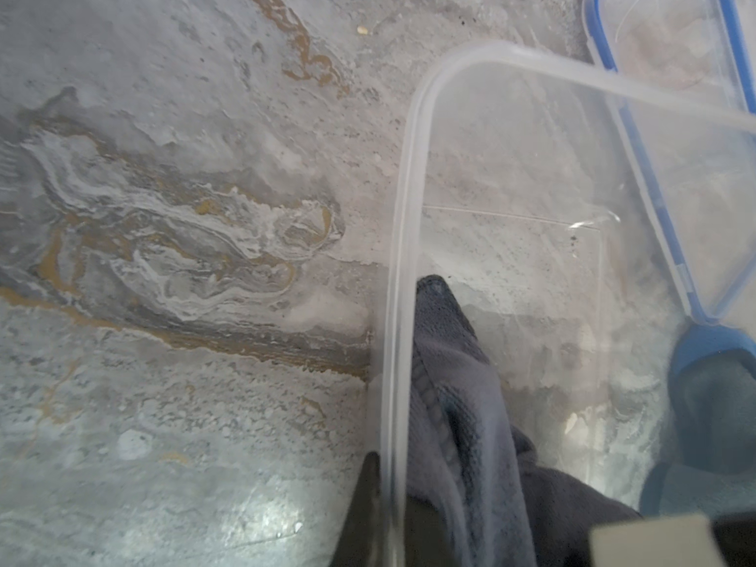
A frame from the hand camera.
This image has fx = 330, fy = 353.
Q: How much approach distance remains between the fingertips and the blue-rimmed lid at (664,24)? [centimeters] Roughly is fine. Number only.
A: 21
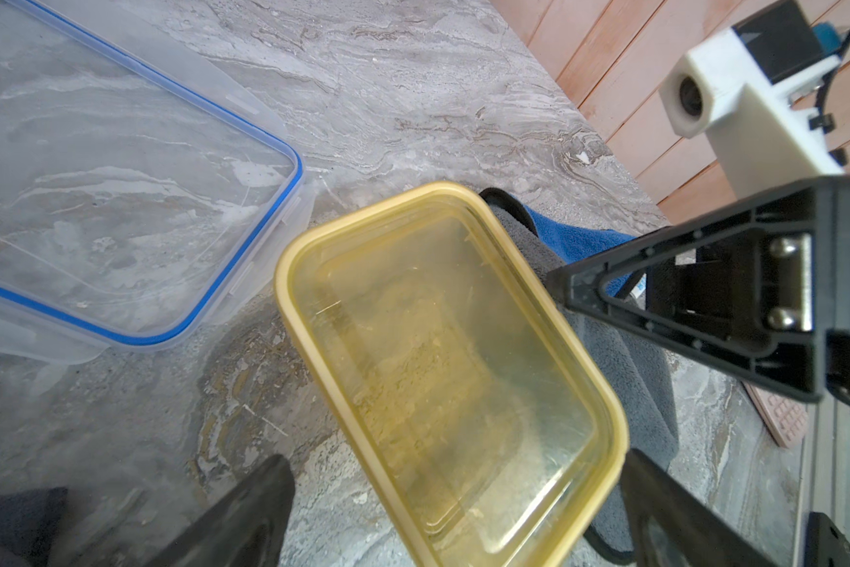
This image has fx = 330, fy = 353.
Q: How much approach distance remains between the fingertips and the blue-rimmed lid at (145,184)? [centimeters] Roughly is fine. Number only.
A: 13
